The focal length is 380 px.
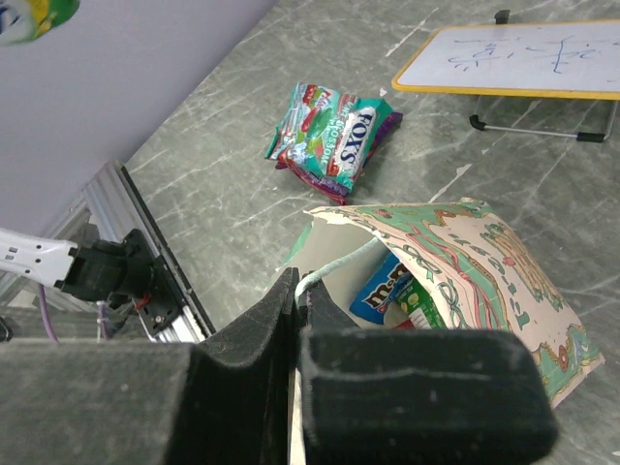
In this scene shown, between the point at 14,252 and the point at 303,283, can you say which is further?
the point at 14,252

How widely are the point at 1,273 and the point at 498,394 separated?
3.522 feet

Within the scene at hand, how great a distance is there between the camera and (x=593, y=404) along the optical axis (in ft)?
1.251

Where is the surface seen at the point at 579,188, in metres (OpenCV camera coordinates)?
(0.306, -0.048, 0.438)

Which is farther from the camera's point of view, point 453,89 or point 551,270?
point 551,270

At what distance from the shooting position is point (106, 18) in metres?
0.607

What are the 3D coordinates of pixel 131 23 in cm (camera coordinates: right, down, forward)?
(-31.2, -34.6, 63.3)

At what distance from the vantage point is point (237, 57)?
727 millimetres

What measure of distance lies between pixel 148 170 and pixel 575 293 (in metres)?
0.719

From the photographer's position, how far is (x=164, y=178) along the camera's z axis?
717 mm

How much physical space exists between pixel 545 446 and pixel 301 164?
1.667ft

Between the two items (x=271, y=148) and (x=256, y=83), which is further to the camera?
(x=256, y=83)

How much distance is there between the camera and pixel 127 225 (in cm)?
71.6

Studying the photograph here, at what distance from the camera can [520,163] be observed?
0.471 meters

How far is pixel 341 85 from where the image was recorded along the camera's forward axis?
612 mm

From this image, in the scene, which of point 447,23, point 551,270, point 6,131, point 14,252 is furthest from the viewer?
point 6,131

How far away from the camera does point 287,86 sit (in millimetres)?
657

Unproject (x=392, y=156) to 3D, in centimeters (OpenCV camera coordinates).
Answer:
(10.8, -10.4, 54.3)

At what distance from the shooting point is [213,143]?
0.690m

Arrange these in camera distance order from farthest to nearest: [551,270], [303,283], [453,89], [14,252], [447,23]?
1. [447,23]
2. [14,252]
3. [551,270]
4. [453,89]
5. [303,283]

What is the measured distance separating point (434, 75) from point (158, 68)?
53.7cm

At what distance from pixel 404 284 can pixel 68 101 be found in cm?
64.7

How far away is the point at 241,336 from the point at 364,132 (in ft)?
1.502
